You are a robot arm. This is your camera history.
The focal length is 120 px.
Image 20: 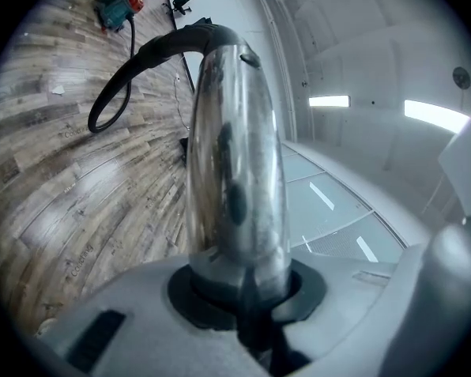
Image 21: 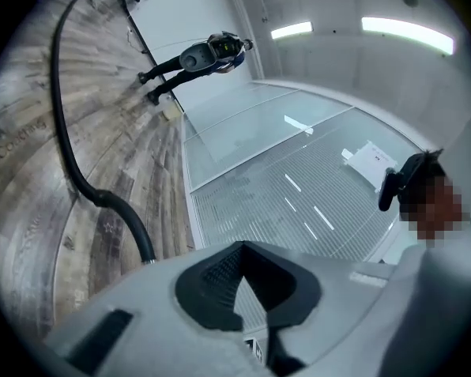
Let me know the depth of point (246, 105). It's 1.87 metres away.
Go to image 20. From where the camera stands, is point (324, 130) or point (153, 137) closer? Should be point (153, 137).
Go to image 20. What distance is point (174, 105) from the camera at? Close to 1.70 metres.
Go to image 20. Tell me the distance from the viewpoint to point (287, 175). 2.16 metres.
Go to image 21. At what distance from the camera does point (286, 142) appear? Depth: 1.04 metres.
